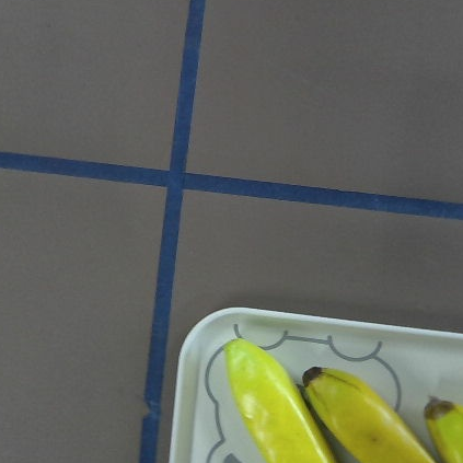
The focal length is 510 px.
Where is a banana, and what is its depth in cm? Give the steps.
Pixel: (363, 423)
Opposite edges: (349, 450), (394, 410)
Size in the image = √((394 − 349)² + (450 − 410)²) = 60 px
Actual size ≈ 3.2 cm
Depth = focal length × actual size ÷ size in the image = 510 × 3.2 ÷ 60 = 27.2 cm
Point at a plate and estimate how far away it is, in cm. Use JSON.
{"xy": [412, 365], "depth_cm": 29.9}
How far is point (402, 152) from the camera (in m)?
0.306
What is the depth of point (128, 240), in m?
0.307
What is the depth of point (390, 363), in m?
0.300
